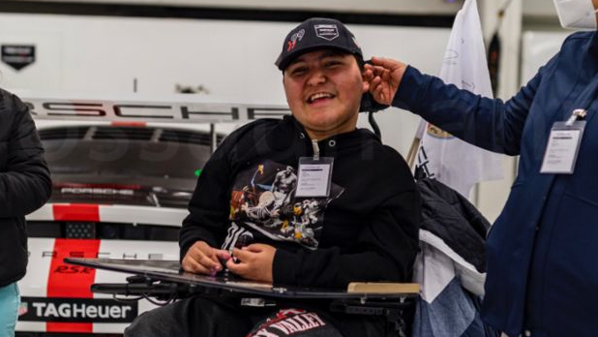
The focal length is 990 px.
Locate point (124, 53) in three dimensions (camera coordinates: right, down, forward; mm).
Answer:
(-1553, -1020, 8774)

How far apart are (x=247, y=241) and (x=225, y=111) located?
84 centimetres

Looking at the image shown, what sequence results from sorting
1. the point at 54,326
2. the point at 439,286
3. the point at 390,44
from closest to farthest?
the point at 439,286
the point at 54,326
the point at 390,44

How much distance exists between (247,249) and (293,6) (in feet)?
26.5

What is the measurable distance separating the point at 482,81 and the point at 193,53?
6.08 m

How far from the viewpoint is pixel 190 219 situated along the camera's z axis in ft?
8.43

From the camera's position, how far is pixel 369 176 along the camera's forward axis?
2460mm

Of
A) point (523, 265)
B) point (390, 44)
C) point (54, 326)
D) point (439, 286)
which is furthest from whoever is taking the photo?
point (390, 44)

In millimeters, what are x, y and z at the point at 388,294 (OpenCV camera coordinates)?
(203, 287, 2247)

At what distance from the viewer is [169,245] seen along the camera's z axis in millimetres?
3401

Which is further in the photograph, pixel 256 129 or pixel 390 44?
pixel 390 44

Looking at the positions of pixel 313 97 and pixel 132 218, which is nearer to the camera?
pixel 313 97

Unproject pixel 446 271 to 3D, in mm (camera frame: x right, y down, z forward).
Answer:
(368, 257, 2470)

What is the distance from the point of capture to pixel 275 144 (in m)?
2.56

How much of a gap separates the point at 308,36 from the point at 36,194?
82cm

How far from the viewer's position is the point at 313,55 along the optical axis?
2495 millimetres

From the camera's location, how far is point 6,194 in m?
2.51

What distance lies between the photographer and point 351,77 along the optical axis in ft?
8.16

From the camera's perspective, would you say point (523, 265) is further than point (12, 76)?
No

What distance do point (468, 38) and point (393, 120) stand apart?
44cm

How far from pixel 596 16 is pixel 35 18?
753 centimetres

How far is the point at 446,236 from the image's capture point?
252 cm

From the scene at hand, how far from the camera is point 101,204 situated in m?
3.45
